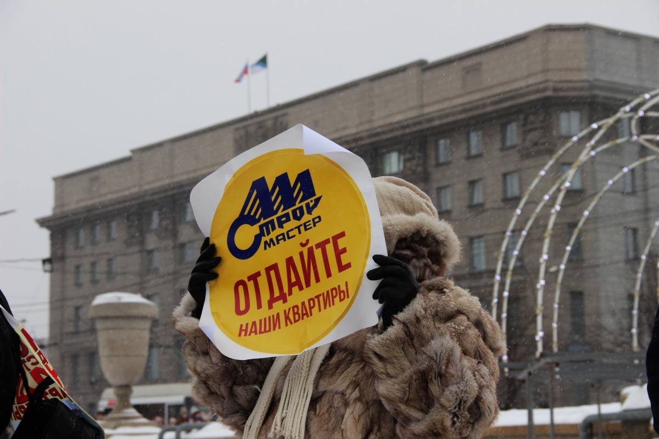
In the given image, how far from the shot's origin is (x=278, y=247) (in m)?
2.49

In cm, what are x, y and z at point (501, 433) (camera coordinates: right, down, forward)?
(172, 213, 811)

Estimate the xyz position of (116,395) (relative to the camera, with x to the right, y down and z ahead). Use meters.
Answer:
(-3.36, 2.78, 12.80)

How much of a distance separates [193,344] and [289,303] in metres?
0.48

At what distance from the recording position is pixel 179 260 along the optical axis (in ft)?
150

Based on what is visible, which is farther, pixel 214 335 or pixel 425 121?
pixel 425 121

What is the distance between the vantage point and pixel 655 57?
109 ft

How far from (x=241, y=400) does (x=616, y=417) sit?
4816 millimetres

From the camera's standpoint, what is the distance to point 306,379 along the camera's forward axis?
252 centimetres

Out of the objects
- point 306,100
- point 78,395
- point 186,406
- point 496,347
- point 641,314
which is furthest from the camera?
point 78,395

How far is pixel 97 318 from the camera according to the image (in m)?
13.1

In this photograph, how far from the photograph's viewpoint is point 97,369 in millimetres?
47812

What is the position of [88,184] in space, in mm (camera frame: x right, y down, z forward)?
(-15263, -2245, 51562)

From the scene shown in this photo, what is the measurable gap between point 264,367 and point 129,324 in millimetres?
10701

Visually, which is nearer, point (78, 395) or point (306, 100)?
point (306, 100)

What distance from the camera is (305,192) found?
2.45 meters

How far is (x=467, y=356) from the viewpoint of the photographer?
2311 mm

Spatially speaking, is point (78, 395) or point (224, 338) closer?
point (224, 338)

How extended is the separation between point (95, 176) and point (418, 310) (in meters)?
51.4

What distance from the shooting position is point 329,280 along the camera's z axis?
2363mm

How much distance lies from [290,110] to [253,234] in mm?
38666

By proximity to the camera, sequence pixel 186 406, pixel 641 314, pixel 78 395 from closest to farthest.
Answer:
pixel 641 314 < pixel 186 406 < pixel 78 395

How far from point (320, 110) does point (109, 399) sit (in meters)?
19.5
